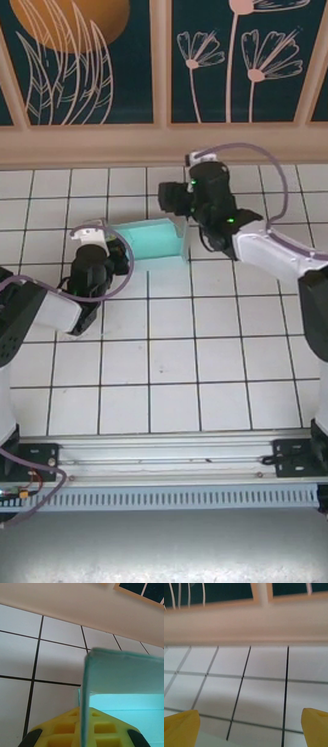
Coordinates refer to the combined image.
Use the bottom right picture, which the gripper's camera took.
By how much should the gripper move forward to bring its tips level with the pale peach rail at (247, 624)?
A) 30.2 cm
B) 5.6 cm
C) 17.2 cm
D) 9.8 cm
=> A
